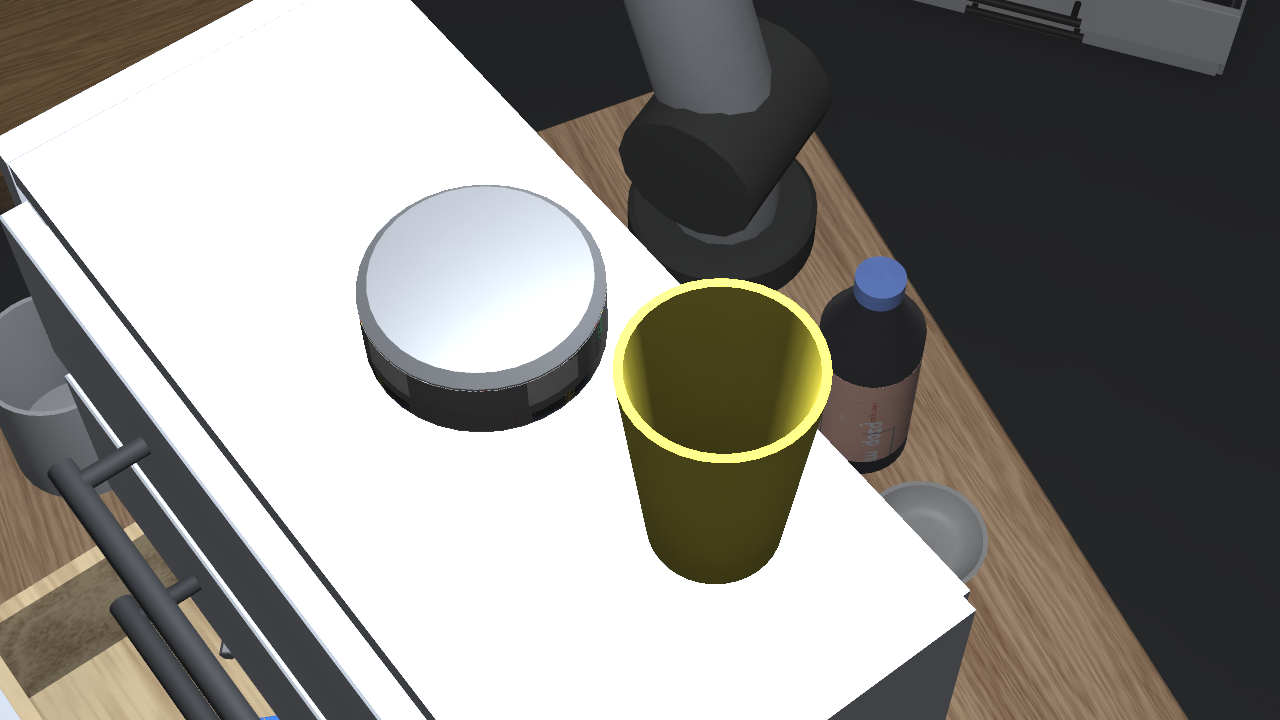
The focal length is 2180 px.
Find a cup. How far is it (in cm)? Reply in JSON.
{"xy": [719, 400], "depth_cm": 70.4}
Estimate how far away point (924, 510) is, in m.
1.364
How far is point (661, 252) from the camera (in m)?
1.436
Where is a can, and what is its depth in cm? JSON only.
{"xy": [483, 307], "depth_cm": 72.9}
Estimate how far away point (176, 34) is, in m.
2.211
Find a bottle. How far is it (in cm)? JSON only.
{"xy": [872, 365], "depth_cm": 128.3}
